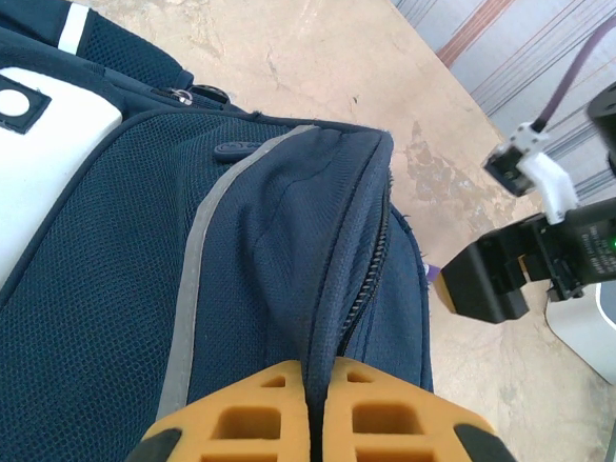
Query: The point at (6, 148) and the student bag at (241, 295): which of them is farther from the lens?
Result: point at (6, 148)
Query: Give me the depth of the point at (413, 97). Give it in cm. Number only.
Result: 52.5
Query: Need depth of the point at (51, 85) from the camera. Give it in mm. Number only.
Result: 209
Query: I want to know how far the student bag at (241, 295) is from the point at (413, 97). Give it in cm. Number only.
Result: 46.1
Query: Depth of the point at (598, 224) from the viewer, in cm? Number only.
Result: 26.9
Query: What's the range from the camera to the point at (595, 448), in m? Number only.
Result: 0.406
